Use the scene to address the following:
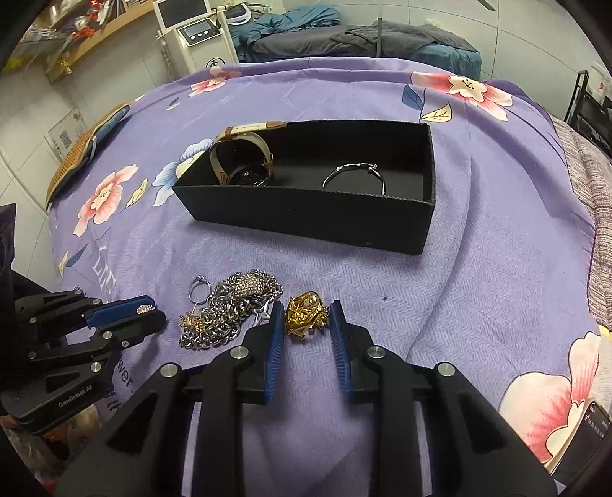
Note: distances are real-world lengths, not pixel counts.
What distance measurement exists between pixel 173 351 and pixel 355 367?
0.125 meters

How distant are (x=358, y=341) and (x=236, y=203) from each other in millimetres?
118

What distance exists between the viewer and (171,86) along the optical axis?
602 mm

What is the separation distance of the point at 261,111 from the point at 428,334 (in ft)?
1.177

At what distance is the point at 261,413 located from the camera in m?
0.098

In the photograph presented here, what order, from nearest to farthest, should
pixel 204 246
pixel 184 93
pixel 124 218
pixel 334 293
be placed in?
pixel 334 293 → pixel 204 246 → pixel 124 218 → pixel 184 93

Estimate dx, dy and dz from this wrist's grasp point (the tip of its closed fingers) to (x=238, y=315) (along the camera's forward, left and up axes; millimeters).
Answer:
(4, 41, -4)

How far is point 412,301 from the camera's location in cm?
11.4

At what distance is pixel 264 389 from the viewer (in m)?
0.064

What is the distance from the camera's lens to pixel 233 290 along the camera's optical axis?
0.470ft

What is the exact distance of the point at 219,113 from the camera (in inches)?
13.99

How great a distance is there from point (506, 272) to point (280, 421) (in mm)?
152

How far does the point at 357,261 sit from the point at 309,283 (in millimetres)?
32

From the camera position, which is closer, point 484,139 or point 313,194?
point 313,194

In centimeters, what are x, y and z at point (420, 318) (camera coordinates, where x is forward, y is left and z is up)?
(10.8, -6.0, -3.7)

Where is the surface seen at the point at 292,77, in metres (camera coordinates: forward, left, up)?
(0.374, 0.024, 0.333)

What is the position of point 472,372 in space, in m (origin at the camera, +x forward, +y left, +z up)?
(0.082, -0.083, -0.062)

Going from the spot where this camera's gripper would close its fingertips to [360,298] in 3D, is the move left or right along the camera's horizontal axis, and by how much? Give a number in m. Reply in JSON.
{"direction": "right", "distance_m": 0.029}

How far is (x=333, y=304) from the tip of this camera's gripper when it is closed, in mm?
21

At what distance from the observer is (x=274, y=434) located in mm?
90

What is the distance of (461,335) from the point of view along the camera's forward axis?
94mm

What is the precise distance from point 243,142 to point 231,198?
10.0 cm

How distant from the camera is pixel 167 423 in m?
0.042

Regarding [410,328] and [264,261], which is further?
[264,261]

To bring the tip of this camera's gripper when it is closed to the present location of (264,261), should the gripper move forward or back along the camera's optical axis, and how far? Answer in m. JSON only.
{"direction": "forward", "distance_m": 0.027}

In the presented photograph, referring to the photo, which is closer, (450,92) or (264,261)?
(264,261)

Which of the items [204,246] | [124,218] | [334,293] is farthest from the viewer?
[124,218]
